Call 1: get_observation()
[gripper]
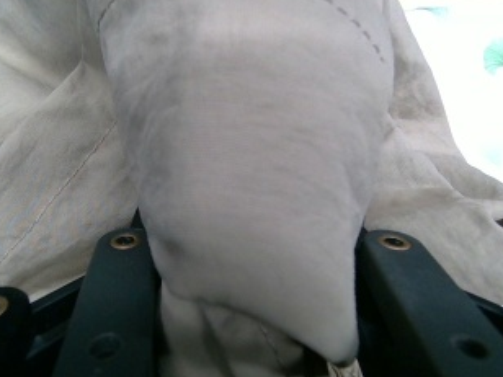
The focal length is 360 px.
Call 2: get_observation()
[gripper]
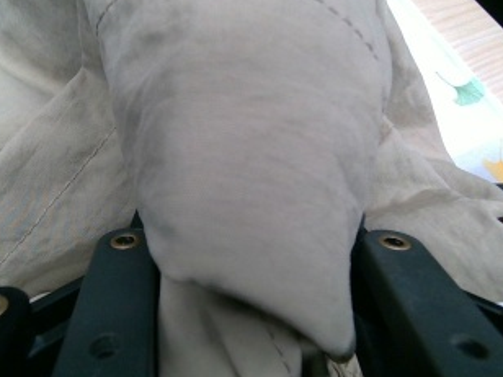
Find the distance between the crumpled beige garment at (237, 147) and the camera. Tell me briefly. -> Maybe 68 millimetres.
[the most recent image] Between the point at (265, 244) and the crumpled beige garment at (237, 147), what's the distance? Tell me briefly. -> Straight line: 19 millimetres.
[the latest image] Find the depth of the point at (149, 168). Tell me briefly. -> The point at (149, 168) sits about 72 millimetres away.
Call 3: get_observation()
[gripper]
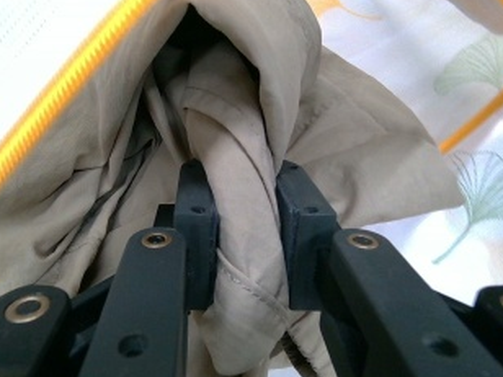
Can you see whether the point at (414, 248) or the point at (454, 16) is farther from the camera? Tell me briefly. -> The point at (454, 16) sits farther back.
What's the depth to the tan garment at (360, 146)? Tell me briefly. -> I'd say 131 millimetres.
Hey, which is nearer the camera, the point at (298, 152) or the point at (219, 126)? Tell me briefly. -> The point at (219, 126) is nearer the lens.
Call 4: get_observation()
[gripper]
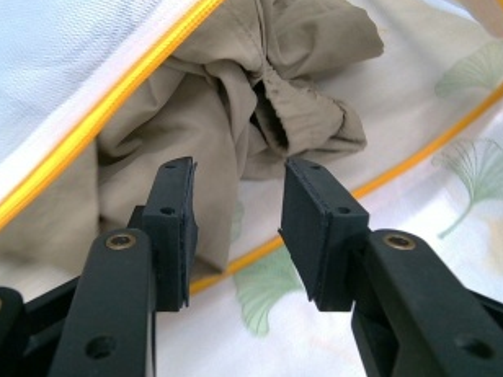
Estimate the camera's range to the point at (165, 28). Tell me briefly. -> The depth is 99 millimetres.
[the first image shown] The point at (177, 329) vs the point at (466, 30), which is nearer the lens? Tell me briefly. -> It's the point at (177, 329).
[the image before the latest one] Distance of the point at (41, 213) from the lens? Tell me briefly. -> The camera is 110 millimetres from the point at (41, 213).
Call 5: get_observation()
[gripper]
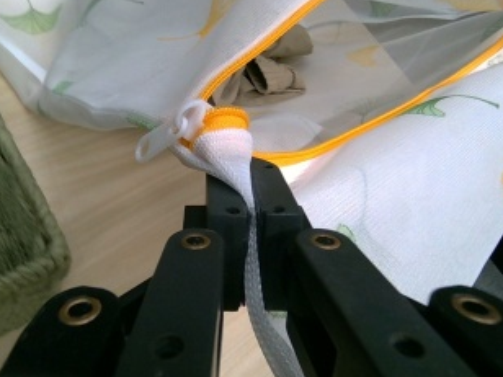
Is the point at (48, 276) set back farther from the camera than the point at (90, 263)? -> no
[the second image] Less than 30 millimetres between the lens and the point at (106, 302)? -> no
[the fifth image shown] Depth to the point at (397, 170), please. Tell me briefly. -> Its depth is about 183 millimetres.
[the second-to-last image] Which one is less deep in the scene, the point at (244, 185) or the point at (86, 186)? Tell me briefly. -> The point at (86, 186) sits closer.
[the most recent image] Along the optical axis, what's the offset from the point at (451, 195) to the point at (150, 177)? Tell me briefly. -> The point at (150, 177) is 91 millimetres farther back.
